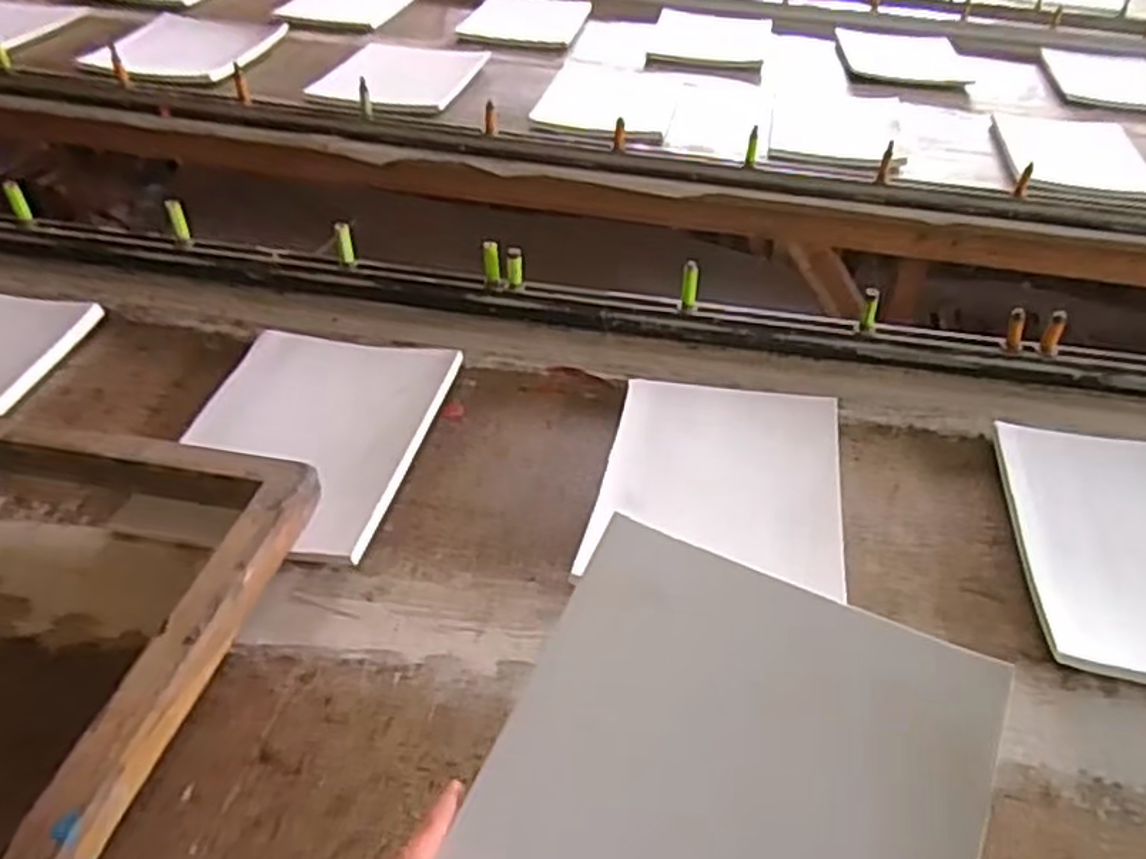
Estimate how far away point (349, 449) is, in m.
0.755
